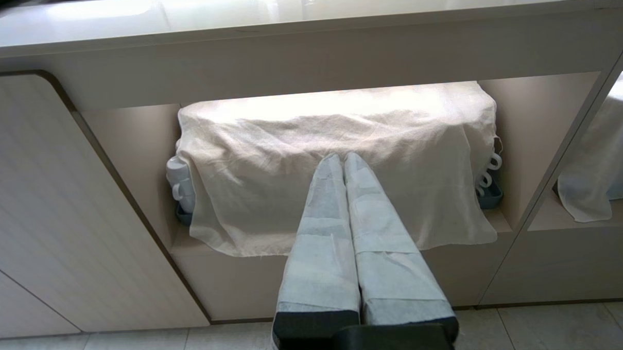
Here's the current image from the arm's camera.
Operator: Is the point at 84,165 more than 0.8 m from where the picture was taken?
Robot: no
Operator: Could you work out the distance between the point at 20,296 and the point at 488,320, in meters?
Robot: 1.332
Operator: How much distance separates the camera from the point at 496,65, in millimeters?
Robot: 488
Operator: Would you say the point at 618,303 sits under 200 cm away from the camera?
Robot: yes
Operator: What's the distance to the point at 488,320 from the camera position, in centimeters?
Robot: 101.3
